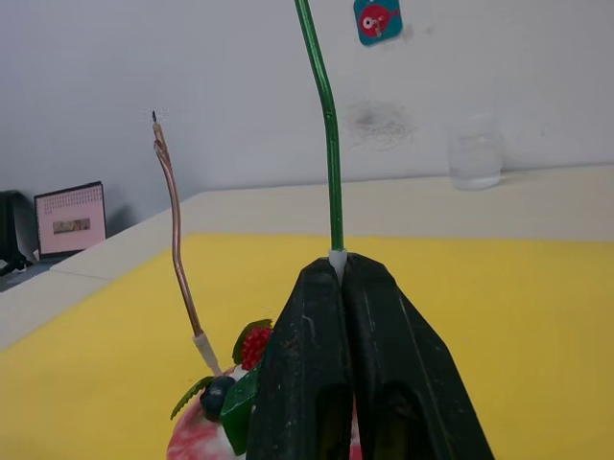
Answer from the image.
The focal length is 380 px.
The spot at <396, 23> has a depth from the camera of 58.1 cm.
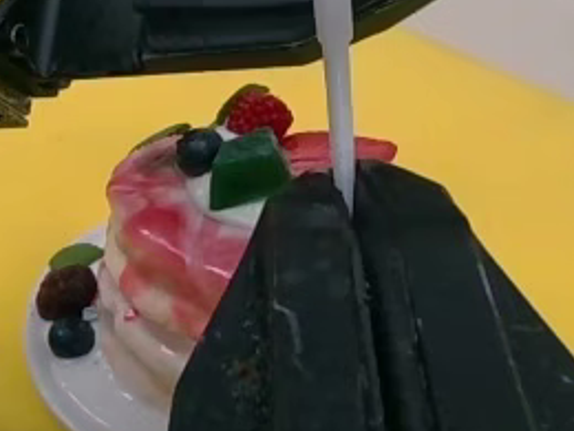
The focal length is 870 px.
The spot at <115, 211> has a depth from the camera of 24.9 cm.
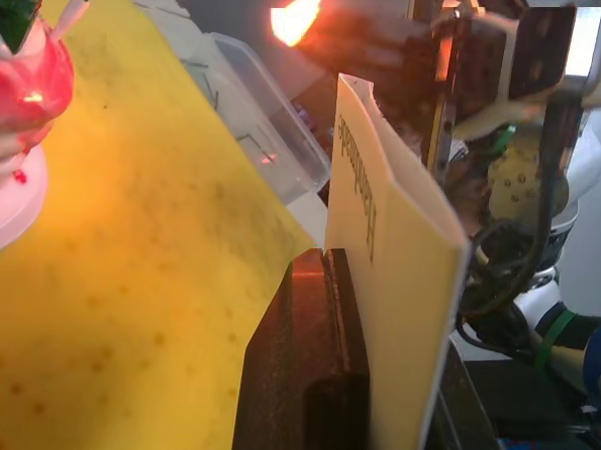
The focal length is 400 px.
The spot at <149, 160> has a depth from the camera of 28.5 cm.
